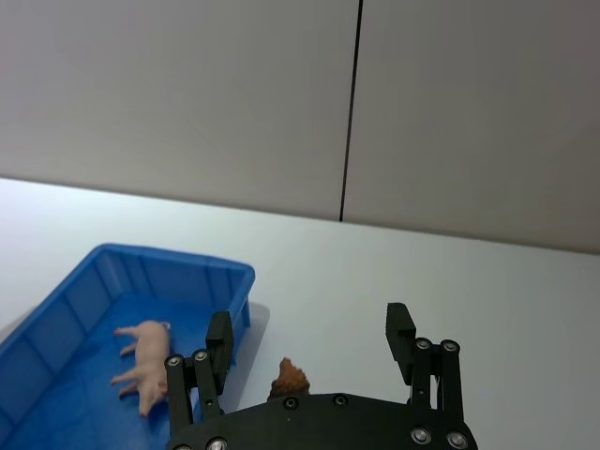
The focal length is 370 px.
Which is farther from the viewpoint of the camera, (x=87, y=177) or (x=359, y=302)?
(x=87, y=177)

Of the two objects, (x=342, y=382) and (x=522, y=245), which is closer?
(x=342, y=382)

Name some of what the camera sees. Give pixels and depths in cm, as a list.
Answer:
- brown doll [289, 378]: 28.4 cm

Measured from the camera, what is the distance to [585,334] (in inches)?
15.44

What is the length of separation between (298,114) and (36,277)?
0.388 m

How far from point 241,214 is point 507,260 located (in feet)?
1.220

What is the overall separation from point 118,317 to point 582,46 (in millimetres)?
548

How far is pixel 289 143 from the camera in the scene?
1.619ft

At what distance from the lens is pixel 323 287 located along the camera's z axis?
0.446 meters

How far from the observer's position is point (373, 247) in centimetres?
50.0

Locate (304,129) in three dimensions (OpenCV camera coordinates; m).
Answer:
(0.008, -0.124, 0.477)

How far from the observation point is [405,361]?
0.152 meters

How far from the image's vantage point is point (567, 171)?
17.03 inches

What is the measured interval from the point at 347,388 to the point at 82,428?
0.231m

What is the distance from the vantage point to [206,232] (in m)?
0.522

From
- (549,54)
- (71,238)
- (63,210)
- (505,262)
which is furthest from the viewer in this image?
(63,210)

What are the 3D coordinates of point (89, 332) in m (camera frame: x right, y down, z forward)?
(-0.216, 0.111, 0.379)

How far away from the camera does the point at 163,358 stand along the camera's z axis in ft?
1.096
